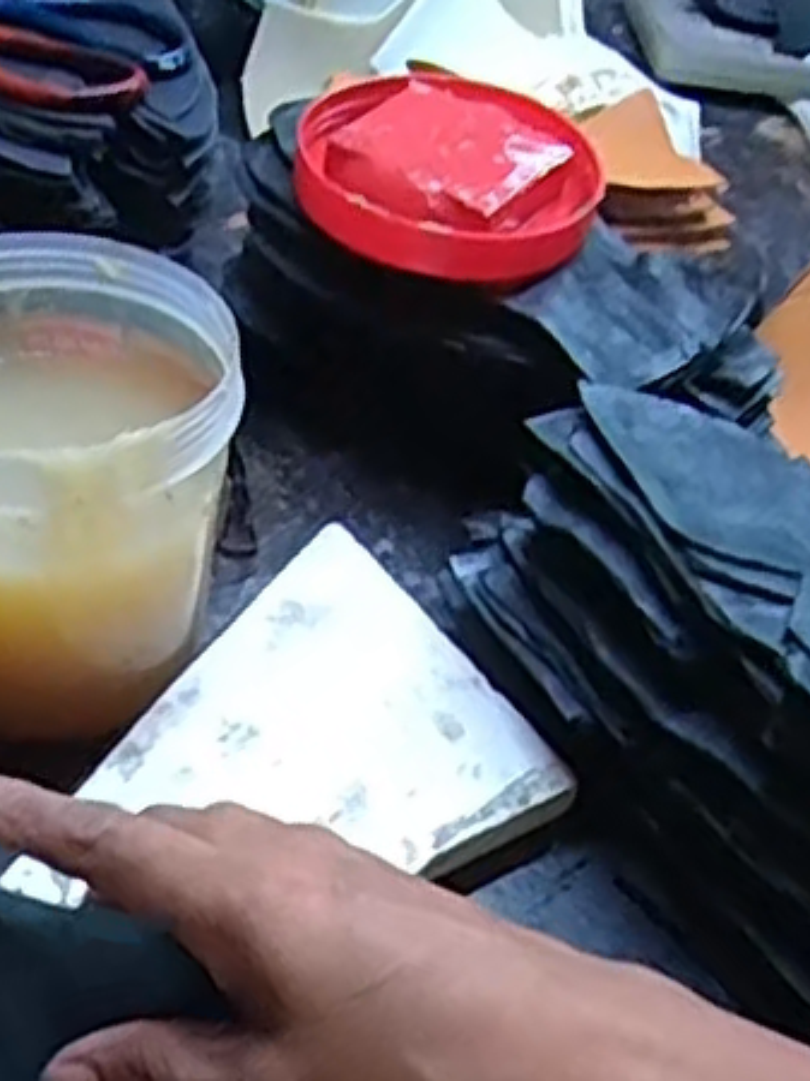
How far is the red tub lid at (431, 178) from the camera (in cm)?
54.0
